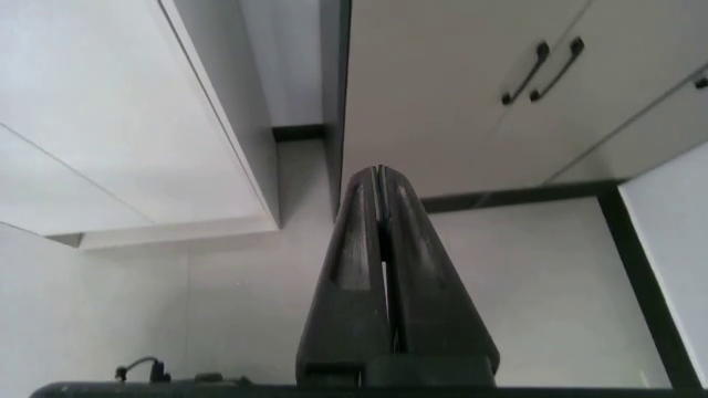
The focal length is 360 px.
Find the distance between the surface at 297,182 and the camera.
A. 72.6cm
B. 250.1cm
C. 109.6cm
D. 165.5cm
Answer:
C
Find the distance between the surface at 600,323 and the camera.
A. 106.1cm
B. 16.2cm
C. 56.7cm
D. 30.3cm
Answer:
A
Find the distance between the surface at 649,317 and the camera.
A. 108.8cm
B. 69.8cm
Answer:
A
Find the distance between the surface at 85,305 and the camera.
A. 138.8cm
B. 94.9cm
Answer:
B
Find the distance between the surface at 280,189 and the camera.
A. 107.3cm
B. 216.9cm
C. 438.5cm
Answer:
A
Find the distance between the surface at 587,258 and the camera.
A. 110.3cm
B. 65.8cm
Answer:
A
